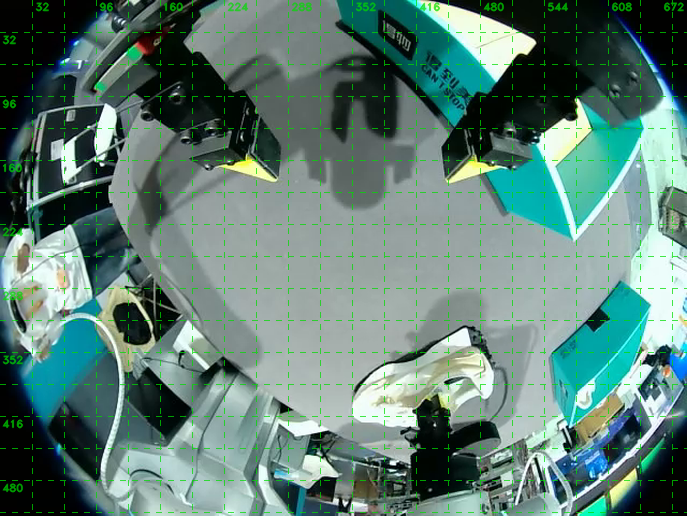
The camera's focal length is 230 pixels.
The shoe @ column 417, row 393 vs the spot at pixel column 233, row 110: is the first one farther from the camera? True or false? True
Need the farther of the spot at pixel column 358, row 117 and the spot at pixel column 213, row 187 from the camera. The spot at pixel column 213, row 187
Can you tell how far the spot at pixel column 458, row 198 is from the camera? ~0.271 meters
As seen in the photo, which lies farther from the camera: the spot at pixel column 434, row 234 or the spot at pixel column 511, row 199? The spot at pixel column 434, row 234
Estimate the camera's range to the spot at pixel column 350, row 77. ~0.227 meters
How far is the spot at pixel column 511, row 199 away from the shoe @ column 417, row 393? ~0.310 meters
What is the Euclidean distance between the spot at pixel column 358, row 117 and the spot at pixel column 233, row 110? ~0.233 meters
